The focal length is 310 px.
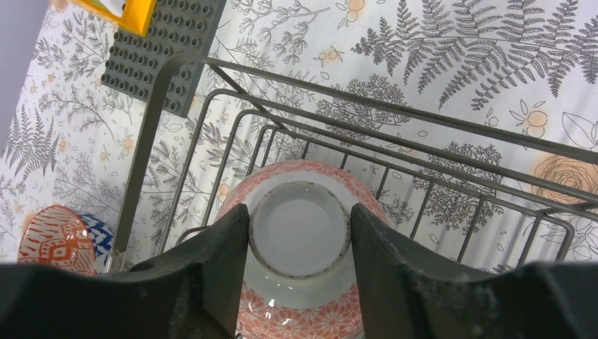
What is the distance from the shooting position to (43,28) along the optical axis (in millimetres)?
409

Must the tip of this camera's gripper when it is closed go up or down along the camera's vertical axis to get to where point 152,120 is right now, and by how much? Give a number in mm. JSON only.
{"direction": "up", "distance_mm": 51}

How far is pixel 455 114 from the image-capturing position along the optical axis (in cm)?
21.3

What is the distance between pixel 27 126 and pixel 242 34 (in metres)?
0.349

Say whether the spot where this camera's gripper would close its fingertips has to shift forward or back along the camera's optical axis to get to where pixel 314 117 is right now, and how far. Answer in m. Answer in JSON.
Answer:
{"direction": "forward", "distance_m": 0.068}

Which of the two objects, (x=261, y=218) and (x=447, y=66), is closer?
(x=261, y=218)

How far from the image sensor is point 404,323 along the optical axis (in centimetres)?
7.2

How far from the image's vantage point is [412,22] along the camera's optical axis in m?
0.227

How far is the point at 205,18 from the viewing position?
0.293 metres

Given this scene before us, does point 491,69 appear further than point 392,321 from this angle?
Yes

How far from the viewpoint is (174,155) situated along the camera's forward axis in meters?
0.309

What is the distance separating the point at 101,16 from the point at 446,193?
0.350 m

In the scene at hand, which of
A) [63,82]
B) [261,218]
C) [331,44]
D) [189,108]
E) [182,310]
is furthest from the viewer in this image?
[63,82]

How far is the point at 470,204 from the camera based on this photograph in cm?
20.7

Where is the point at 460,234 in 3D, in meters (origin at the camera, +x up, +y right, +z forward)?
(-0.042, 0.109, 0.208)

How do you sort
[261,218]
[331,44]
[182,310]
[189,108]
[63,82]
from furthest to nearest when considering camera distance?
[63,82] > [189,108] > [331,44] > [261,218] > [182,310]

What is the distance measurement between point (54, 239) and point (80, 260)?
3.5 cm

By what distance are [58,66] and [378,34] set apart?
16.06 inches

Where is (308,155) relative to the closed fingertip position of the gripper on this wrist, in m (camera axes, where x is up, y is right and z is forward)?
(0.033, 0.006, 0.104)

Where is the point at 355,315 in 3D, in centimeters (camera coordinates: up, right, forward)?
(-7.0, 2.6, 14.9)

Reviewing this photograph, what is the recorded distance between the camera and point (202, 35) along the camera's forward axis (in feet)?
0.958

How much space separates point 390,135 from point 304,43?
0.113 metres

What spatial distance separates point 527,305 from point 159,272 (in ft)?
0.225

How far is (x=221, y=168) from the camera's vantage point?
0.285 m

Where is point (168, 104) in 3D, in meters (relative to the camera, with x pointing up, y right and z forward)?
(0.069, -0.134, 0.303)

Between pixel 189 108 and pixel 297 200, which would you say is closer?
pixel 297 200

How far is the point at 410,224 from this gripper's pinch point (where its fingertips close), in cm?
10.8
